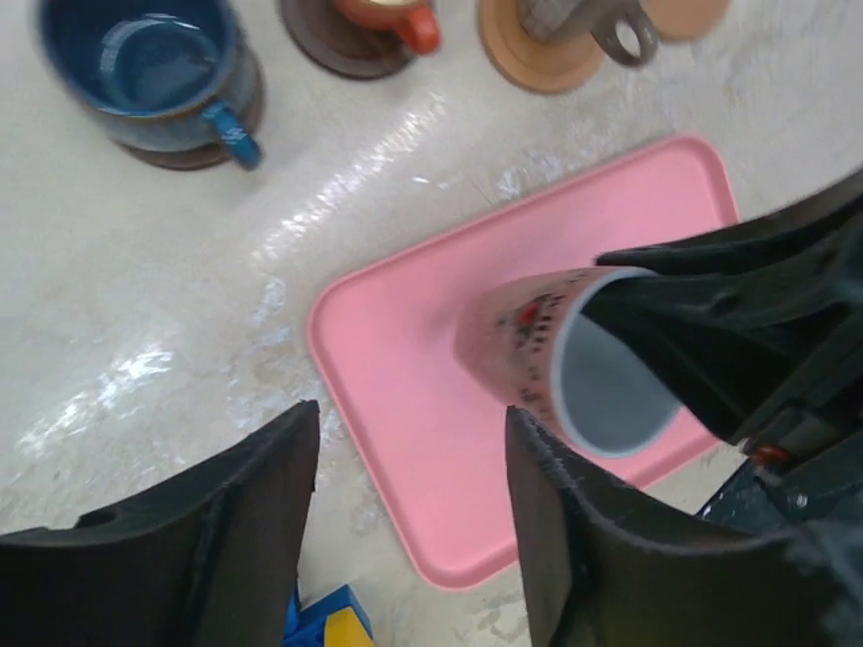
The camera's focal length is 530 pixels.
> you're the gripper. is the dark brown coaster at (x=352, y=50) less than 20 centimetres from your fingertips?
Nope
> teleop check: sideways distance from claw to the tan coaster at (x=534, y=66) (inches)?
Roughly 2.7 inches to the right.
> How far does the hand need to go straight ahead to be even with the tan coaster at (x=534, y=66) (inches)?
Around 10.3 inches forward.
